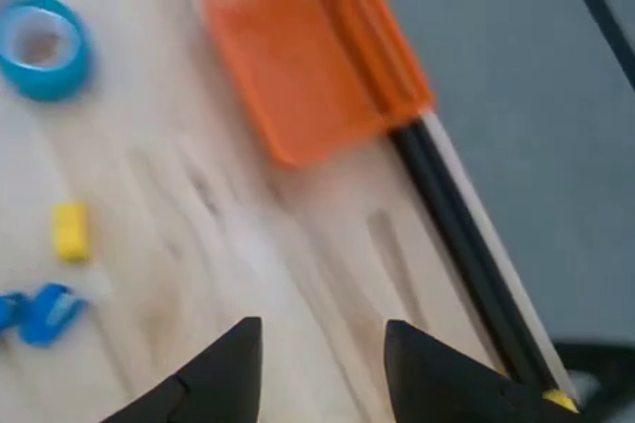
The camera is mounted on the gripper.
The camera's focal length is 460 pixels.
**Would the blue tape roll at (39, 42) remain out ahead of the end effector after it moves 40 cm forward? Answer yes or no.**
No.

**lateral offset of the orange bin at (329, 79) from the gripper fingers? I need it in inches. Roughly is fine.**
Best guess: 1 in to the right.

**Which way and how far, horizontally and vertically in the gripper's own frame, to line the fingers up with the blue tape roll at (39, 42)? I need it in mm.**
In gripper coordinates, pointing the fingers straight at the blue tape roll at (39, 42) calls for a shift of 177 mm to the left and 84 mm up.

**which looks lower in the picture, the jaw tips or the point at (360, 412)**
The point at (360, 412) is lower in the picture.

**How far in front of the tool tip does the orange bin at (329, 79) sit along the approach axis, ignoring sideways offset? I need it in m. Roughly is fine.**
About 0.28 m, forward only.

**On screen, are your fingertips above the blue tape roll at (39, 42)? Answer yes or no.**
No.

